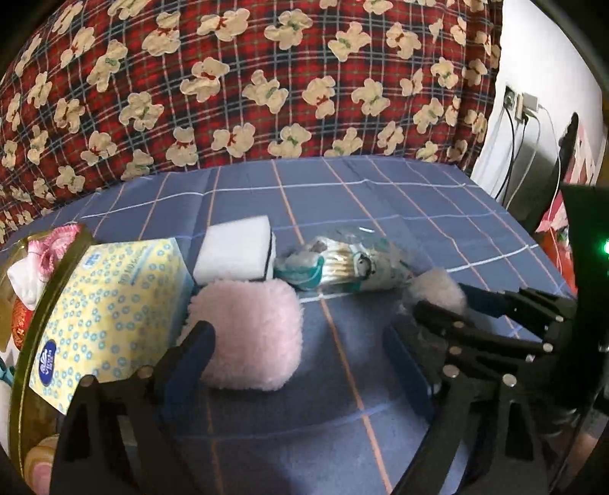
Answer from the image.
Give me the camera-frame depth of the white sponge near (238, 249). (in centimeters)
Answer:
Maybe 16.1 centimeters.
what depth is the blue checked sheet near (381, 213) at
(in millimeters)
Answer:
266 millimeters, roughly.
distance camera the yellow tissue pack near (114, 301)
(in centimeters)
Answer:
9.7 centimeters or so.
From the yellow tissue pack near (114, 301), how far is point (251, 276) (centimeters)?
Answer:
8.9 centimeters
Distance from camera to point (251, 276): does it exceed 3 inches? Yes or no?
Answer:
yes
